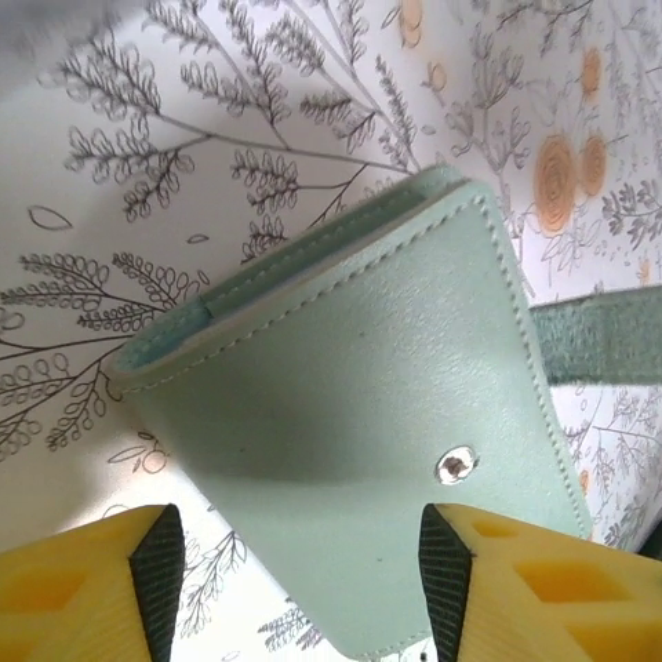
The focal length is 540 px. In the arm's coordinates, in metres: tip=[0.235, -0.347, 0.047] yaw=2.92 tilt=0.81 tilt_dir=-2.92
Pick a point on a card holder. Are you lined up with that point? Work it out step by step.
Card holder: pixel (370, 400)
Going straight down, the gripper lands at: (251, 503)
Offset right in the image ≈ 0.016 m
Offset up in the image ≈ 0.021 m
Image right, in the arm's axes = (cos(yaw), sin(yaw)) = (cos(2.92), sin(2.92)) = (-0.976, 0.220)
Image up, in the arm's axes = (-sin(yaw), cos(yaw)) = (-0.220, -0.976)
Move = offset right · image right + offset up · image up = 0.016 · (-0.976, 0.220) + 0.021 · (-0.220, -0.976) = (-0.020, -0.017) m
Goal = tip + move = (0.235, -0.347) + (-0.020, -0.017) = (0.215, -0.364) m
Length of the move = √((-0.020)² + (-0.017)²) = 0.026 m
Lined up (within 0.02 m)? 0.026 ≥ 0.02, so no
